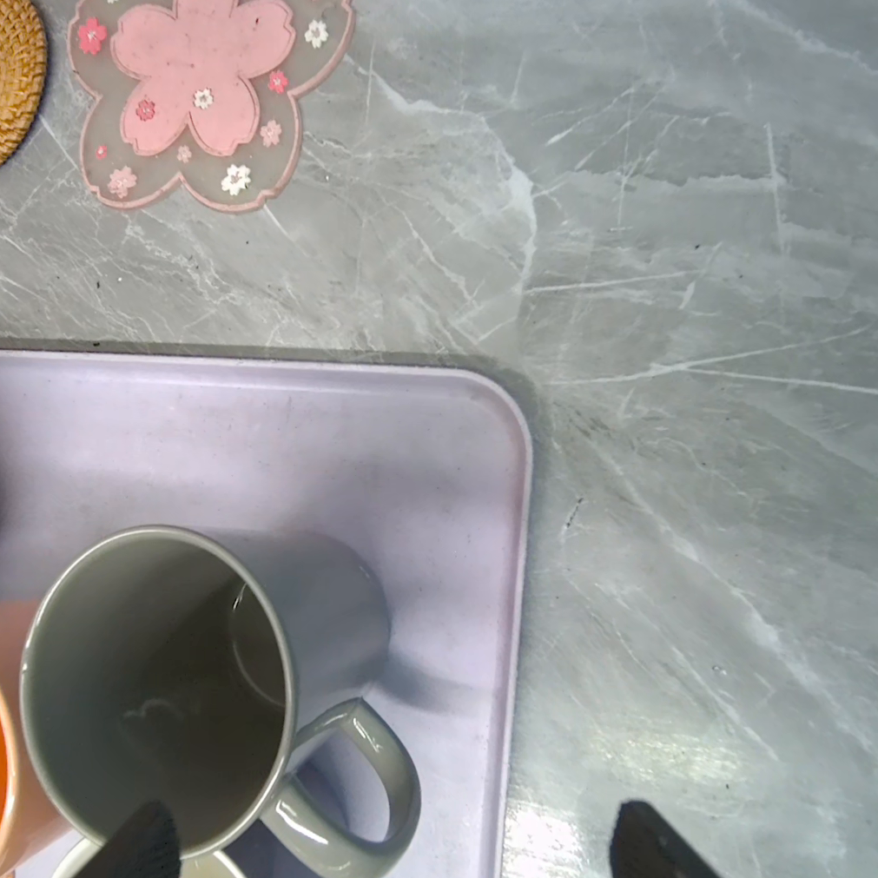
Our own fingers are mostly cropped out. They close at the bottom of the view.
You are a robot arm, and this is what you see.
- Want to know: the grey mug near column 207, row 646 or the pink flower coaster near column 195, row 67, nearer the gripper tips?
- The grey mug.
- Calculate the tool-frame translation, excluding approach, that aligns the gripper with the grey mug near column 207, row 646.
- 80 mm to the left / 72 mm down.
